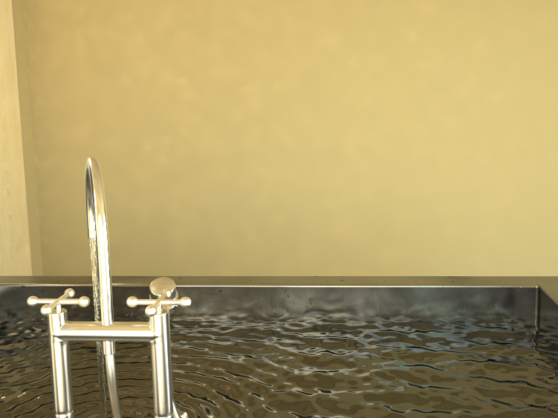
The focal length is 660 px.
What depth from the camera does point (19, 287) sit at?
204cm

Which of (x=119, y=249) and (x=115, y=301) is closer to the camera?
(x=115, y=301)

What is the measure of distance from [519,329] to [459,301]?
0.57 ft

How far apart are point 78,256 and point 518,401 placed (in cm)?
364

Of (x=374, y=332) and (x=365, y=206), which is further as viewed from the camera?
(x=365, y=206)

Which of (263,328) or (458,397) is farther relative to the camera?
(263,328)

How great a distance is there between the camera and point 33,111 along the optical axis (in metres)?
4.40

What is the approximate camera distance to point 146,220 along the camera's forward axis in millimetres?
4456

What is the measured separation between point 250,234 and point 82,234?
1165 mm

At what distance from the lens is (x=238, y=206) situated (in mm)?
4379

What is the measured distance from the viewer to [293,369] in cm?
164

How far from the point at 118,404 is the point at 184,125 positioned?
11.1 feet

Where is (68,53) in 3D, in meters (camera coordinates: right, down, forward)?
(-1.40, -1.03, 4.31)

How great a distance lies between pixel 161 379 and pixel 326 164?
334 cm

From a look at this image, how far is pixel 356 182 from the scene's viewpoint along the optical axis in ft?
14.0

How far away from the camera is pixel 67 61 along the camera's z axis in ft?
14.2

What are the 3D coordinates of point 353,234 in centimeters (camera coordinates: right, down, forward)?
(49, 16, 434)

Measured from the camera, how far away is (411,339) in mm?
1809

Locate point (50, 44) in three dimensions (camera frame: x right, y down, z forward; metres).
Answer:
(-1.52, -1.10, 4.31)

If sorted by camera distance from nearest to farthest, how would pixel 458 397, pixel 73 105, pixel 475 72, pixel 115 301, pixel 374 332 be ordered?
pixel 458 397
pixel 374 332
pixel 115 301
pixel 475 72
pixel 73 105

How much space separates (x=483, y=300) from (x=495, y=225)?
8.10 feet

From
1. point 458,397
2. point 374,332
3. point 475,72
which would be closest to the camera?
point 458,397

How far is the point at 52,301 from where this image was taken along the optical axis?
1.03 m
